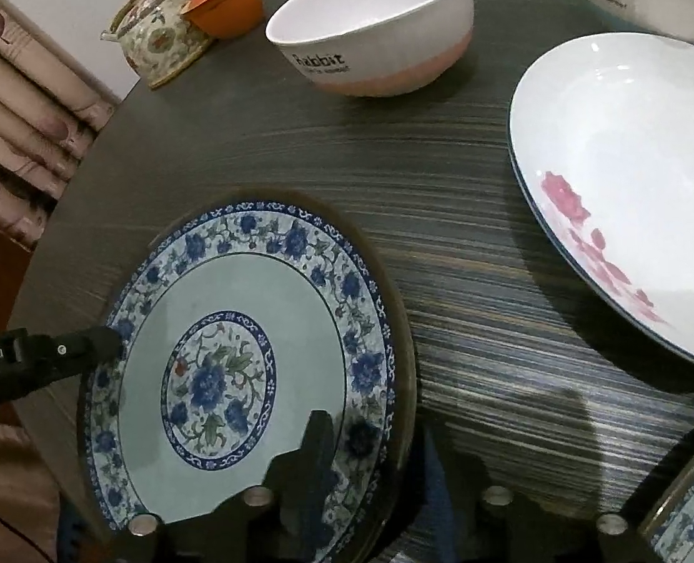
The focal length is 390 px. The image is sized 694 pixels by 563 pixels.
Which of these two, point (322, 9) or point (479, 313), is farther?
point (322, 9)

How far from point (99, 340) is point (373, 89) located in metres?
0.198

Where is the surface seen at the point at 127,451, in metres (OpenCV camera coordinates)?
(-0.118, 0.085, 0.165)

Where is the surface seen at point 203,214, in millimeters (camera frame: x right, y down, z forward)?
(-76, -37, 193)

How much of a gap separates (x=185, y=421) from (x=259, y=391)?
45 mm

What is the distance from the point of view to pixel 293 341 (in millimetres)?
152

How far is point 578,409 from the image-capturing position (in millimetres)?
104

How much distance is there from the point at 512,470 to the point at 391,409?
1.80 inches

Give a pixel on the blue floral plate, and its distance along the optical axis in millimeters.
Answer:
(245,376), 155 millimeters

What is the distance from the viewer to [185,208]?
0.789 feet

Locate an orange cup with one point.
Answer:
(227,4)

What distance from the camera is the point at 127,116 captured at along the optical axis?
0.419 meters

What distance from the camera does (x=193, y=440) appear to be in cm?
15.3

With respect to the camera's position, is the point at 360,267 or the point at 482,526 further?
the point at 360,267

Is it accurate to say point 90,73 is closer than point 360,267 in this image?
No

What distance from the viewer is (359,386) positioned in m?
0.127

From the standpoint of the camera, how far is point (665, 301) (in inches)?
3.82

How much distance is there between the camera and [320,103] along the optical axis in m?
0.227

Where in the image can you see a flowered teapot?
(158,26)

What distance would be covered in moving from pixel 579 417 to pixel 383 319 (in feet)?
0.241
